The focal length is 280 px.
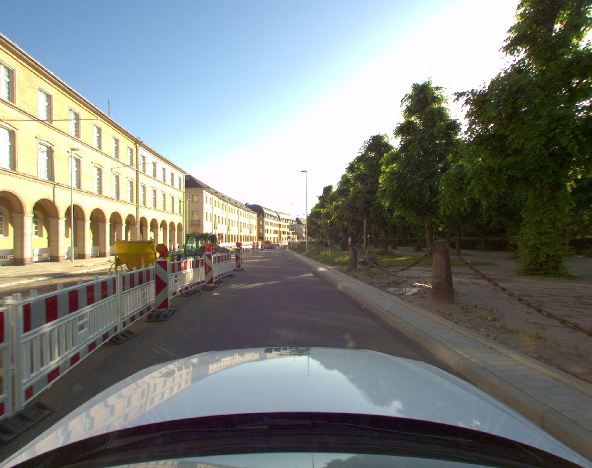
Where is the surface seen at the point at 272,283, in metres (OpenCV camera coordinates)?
(-0.87, 1.76, 10.18)

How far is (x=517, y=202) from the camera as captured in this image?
17.4 m

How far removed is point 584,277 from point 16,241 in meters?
32.5

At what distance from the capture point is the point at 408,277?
9760 millimetres

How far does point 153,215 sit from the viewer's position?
124ft

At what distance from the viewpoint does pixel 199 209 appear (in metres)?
61.4

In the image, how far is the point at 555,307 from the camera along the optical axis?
5.27 m

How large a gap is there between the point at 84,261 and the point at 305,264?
59.6ft

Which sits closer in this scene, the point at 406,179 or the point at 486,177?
the point at 486,177

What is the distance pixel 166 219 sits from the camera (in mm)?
42344

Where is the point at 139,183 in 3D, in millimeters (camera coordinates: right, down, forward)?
(-19344, -6093, 34374)

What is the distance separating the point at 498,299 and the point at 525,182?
6808mm

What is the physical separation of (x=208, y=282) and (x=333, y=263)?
24.4 feet

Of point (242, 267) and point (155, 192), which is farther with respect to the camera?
point (155, 192)

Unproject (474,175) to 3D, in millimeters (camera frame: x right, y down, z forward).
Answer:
(6517, -2109, 10741)

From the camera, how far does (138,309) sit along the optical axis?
16.9 feet

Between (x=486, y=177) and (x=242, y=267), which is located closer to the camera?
(x=486, y=177)

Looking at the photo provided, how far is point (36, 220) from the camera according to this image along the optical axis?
2294 cm

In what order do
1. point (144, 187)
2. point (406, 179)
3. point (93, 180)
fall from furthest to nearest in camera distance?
point (144, 187), point (93, 180), point (406, 179)

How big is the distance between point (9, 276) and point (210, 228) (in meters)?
52.9

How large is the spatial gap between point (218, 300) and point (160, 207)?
37.7 m

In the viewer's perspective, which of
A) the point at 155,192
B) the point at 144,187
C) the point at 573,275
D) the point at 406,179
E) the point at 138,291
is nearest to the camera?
the point at 138,291

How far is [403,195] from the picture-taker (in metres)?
16.1
